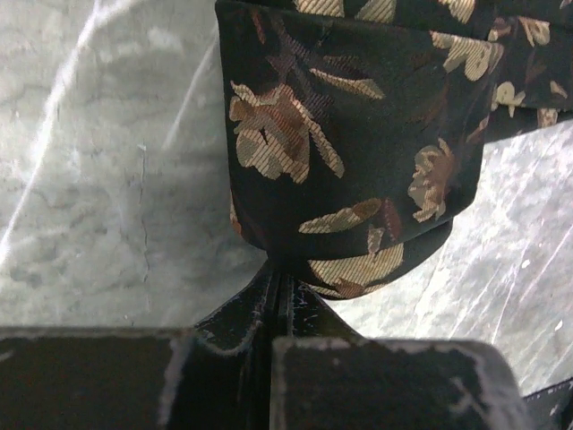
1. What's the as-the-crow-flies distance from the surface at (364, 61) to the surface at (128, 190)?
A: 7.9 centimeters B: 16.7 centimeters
A
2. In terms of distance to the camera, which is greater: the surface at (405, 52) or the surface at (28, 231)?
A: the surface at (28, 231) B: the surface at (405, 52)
A
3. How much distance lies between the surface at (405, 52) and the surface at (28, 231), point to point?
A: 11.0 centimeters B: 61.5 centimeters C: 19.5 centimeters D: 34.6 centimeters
A
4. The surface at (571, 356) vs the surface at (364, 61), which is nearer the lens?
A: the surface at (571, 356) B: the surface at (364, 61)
B
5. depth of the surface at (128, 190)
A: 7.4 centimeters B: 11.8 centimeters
B
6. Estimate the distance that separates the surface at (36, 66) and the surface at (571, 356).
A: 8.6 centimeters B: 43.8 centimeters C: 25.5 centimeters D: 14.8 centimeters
B
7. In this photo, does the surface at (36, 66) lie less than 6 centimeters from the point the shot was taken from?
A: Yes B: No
B
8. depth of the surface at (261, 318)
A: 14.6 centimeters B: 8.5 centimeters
B
